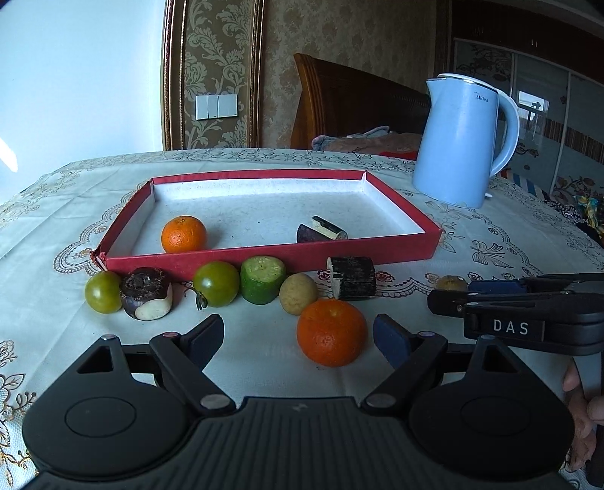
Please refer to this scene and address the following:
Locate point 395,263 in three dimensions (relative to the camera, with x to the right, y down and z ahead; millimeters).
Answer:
(94, 13, 267)

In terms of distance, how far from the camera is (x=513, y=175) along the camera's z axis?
5.602 ft

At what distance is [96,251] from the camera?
0.633 ft

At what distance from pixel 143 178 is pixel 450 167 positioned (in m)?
0.543

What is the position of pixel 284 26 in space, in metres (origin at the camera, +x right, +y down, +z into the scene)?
(-0.068, -1.011, 0.978)

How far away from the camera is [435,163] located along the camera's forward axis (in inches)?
17.23

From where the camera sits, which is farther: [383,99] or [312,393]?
[383,99]

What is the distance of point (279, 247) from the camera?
0.219 metres

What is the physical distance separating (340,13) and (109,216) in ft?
5.241

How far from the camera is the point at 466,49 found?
2.387 metres

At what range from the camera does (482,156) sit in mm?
398

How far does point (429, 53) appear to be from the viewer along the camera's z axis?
2021 mm

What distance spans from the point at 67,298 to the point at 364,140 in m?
1.322

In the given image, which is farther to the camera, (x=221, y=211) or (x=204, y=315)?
(x=221, y=211)

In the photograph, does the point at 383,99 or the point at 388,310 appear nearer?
the point at 388,310

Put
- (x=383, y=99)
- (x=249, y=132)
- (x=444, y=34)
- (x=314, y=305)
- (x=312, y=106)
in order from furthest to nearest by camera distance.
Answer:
(x=444, y=34) > (x=383, y=99) > (x=312, y=106) > (x=249, y=132) > (x=314, y=305)

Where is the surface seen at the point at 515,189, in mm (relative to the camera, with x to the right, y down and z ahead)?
(634, -179, 633)

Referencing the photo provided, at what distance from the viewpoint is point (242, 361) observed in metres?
0.164

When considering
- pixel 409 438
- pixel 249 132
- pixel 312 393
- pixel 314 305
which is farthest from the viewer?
pixel 249 132

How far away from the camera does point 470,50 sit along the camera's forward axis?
2349 mm

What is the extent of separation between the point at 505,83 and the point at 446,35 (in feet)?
3.089

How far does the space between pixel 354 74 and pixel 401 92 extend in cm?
63.5

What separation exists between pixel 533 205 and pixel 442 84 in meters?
0.421
